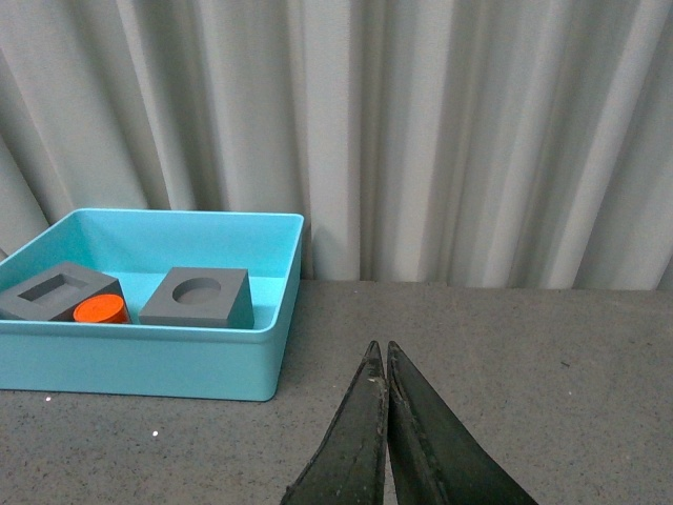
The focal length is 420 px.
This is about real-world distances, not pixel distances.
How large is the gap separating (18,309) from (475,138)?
1.812 feet

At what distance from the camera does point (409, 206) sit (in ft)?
1.836

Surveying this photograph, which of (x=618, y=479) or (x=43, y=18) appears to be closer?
(x=618, y=479)

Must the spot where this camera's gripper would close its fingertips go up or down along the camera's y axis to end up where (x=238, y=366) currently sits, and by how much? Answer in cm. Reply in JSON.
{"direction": "down", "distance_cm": 7.7}

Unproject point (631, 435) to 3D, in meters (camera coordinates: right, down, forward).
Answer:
(0.274, 0.165, 0.387)

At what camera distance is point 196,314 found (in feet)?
1.337

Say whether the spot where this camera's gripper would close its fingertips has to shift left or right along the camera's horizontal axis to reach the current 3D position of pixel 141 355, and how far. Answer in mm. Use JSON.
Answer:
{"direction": "left", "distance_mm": 187}

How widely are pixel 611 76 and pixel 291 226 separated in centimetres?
41.3

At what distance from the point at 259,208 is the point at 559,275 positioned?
43.4 cm

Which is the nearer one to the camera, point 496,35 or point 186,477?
point 186,477

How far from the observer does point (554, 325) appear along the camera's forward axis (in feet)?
1.713

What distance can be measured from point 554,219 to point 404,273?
21.7cm

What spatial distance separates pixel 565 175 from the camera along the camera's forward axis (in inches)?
21.23

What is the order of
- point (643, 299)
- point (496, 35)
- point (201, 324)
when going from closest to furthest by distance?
point (201, 324)
point (496, 35)
point (643, 299)

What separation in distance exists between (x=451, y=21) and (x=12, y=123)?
1.797 feet

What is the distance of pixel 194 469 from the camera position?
354mm

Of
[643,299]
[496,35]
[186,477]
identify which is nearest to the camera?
[186,477]

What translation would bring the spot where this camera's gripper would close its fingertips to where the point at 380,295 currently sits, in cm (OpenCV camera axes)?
(5.1, 2.9, 47.6)

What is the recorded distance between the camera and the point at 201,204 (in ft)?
1.947

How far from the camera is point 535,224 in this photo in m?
0.584

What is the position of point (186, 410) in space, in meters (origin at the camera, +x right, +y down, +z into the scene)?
(-0.147, 0.150, 0.408)

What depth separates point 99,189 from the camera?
556 mm

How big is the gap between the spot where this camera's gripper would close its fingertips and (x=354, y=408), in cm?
2.7

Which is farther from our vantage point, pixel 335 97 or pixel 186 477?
pixel 335 97

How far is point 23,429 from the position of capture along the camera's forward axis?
0.388 meters

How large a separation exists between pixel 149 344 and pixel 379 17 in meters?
0.414

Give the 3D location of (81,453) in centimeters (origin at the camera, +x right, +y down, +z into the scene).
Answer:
(-22.6, 17.3, 36.7)
